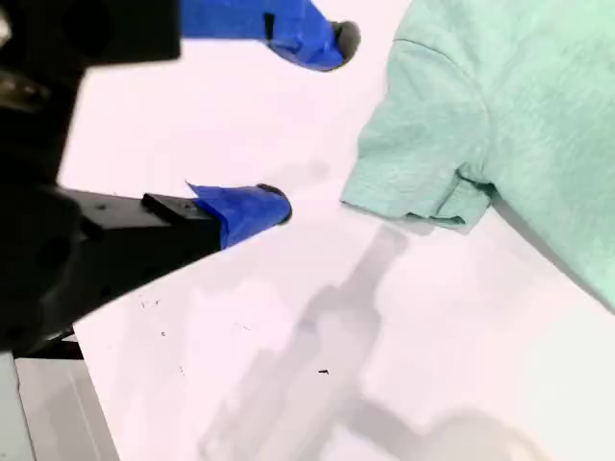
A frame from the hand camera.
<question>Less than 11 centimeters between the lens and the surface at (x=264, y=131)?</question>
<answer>Nope</answer>
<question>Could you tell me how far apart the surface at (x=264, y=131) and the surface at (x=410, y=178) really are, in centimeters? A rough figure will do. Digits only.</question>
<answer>10</answer>
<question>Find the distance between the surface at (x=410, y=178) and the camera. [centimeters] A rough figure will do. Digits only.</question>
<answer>14</answer>
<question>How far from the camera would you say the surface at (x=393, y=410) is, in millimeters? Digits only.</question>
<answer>142</answer>
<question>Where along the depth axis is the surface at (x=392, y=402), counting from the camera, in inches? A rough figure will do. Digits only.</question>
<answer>6</answer>
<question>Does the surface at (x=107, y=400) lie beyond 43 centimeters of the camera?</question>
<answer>Nope</answer>
